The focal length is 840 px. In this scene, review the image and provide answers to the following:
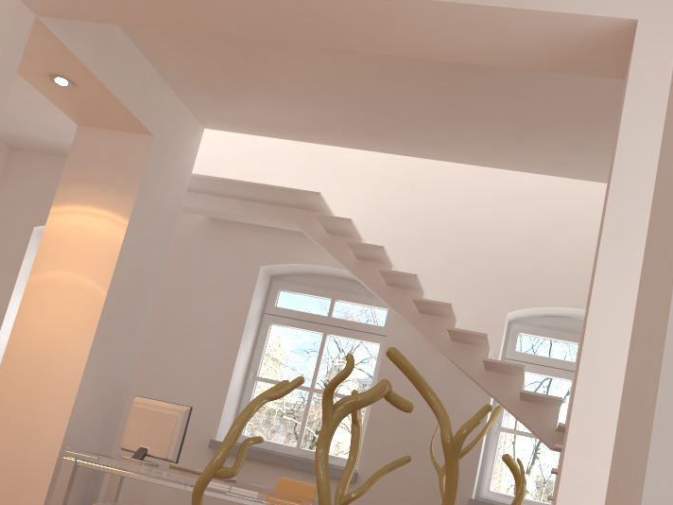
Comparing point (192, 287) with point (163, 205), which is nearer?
point (163, 205)

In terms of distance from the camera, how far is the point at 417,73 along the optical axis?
203 inches

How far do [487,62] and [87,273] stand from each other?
3294mm

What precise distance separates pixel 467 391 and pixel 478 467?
63 cm

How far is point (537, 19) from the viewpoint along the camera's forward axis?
360cm

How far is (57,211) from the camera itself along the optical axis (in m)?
6.16

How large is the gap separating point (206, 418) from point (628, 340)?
200 inches

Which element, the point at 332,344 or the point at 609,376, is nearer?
the point at 609,376

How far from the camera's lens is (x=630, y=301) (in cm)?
309

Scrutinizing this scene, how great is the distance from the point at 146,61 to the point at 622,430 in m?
5.48

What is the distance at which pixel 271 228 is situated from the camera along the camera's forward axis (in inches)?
310

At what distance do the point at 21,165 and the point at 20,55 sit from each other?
14.1 ft

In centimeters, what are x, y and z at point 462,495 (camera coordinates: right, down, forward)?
(104, 199, 677)

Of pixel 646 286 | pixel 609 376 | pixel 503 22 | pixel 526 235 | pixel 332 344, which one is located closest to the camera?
pixel 646 286

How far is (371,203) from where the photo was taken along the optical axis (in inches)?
304

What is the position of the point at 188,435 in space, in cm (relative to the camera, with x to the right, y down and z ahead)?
(-131, 162, 744)

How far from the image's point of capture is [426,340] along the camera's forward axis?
723 centimetres

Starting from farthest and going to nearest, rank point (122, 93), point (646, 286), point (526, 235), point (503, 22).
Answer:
point (526, 235), point (122, 93), point (503, 22), point (646, 286)

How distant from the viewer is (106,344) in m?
5.96

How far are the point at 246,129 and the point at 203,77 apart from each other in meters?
0.82

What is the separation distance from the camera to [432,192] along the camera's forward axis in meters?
7.63

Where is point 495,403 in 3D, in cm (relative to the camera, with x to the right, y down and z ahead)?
(140, 133, 728)

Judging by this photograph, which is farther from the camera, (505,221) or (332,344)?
(332,344)
